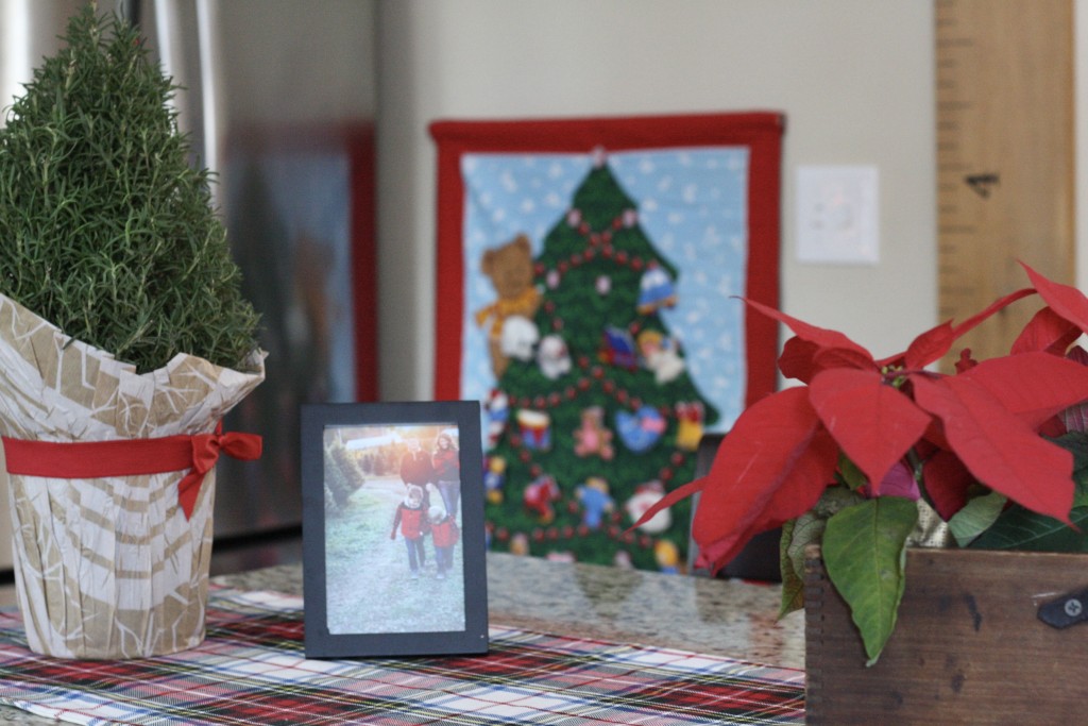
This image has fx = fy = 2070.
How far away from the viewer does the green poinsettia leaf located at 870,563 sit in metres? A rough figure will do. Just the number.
1.3
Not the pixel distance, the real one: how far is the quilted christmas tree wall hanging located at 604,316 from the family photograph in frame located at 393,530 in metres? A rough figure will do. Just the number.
1.1
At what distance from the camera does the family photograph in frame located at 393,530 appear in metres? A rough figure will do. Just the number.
1.6
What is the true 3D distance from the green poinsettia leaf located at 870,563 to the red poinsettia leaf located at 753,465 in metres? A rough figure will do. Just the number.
0.1
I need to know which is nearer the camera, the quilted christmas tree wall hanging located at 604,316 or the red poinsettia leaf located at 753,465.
red poinsettia leaf
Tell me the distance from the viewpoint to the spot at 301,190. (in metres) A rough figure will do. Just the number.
2.5
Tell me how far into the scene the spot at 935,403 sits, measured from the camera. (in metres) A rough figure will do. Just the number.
1.3
